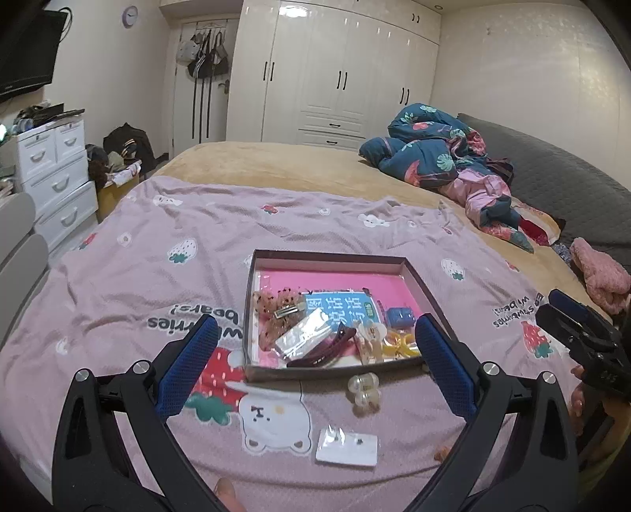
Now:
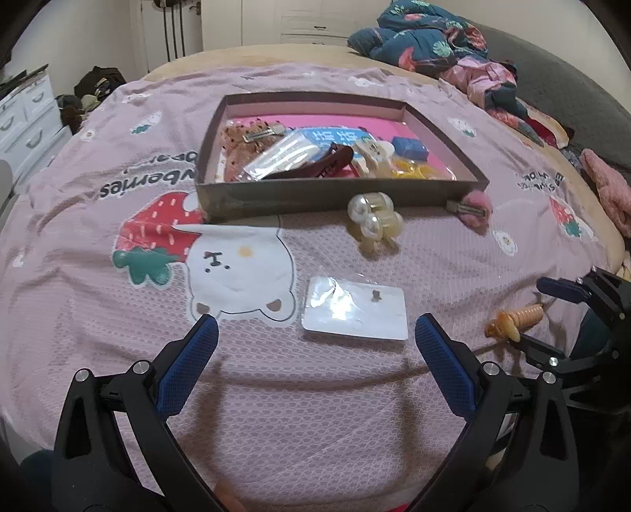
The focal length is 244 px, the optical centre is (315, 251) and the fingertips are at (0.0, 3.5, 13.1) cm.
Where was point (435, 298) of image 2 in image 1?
[398, 440]
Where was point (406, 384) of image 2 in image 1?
[373, 487]
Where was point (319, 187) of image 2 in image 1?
[329, 372]
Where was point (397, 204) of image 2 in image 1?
[384, 373]
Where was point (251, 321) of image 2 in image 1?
[284, 453]
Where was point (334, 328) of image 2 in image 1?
[332, 459]
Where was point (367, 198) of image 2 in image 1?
[361, 379]
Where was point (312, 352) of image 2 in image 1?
[320, 470]
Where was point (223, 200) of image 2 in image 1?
[263, 373]
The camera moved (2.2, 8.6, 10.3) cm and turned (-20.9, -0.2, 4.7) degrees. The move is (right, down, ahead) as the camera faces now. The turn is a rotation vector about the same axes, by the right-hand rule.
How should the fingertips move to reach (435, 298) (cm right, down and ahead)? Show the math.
Match in image 1: (398, 440)
Lens distortion: too large to triangulate
Depth ≈ 15.9 cm
Right of the camera ≈ 8.7 cm
Down from the camera ≈ 3.5 cm
Offset = (right, down, depth) − fingertips = (8.7, 3.5, 15.9) − (0.0, 3.5, 13.1) = (8.7, 0.0, 2.8) cm
Between the fingers? no
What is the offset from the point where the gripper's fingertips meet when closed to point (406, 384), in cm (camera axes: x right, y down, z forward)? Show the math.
Match in image 1: (373, 487)
Lens distortion: too large to triangulate
Depth ≈ 12.3 cm
Right of the camera ≈ 5.5 cm
Down from the camera ≈ 8.0 cm
Offset = (right, down, depth) − fingertips = (5.5, 8.0, 12.3) − (0.0, 3.5, 13.1) = (5.5, 4.5, -0.8) cm
Between the fingers? no
